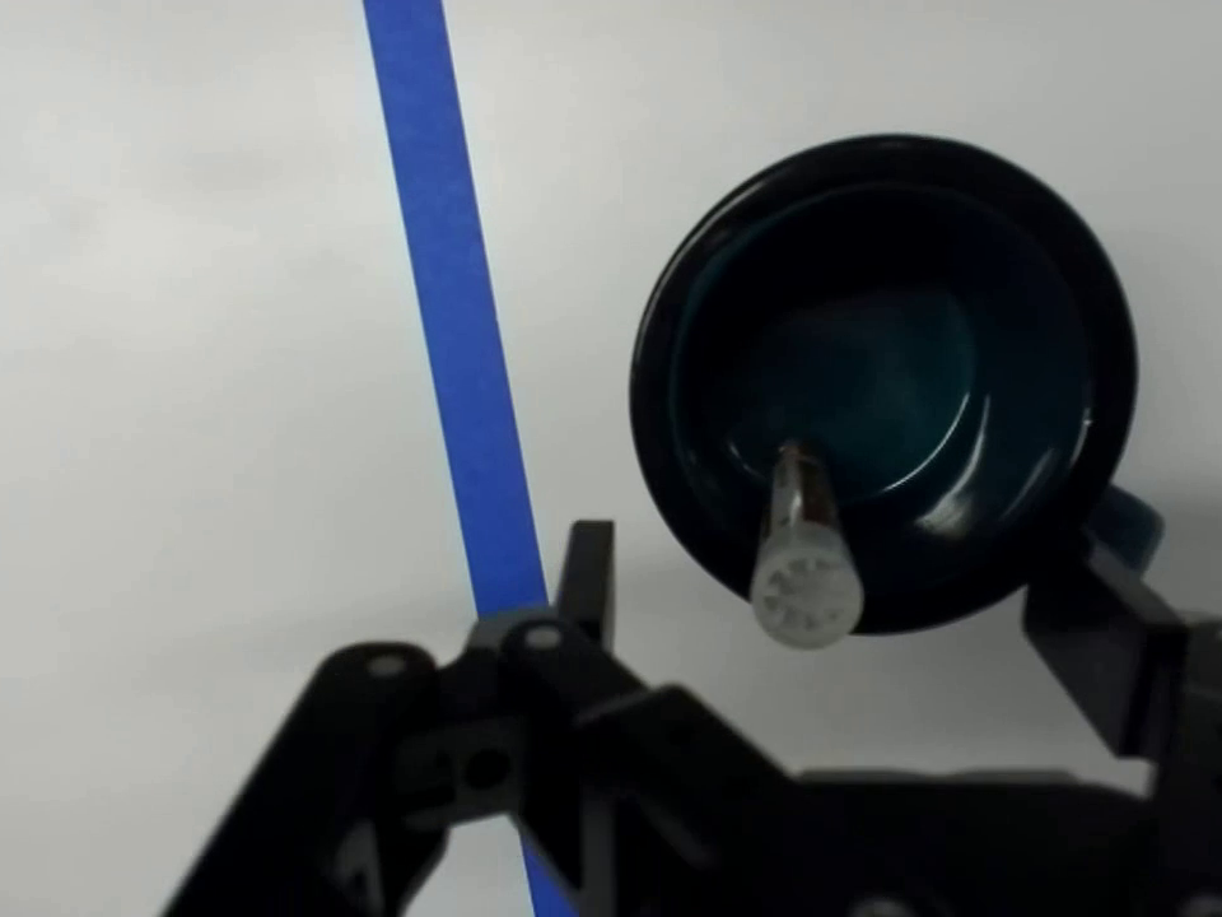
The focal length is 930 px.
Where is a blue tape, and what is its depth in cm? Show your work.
Pixel: (495, 494)
Opposite edges: (421, 308), (492, 295)
Span in the image = √((492 - 421)² + (308 - 295)²) = 72 px
Physical span ≈ 2.3 cm
Distance = focal length · physical span / span in the image = 930 · 2.3 / 72 = 29.7 cm
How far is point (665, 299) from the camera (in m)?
0.19
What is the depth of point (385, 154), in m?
0.29
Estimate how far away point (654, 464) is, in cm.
19.9
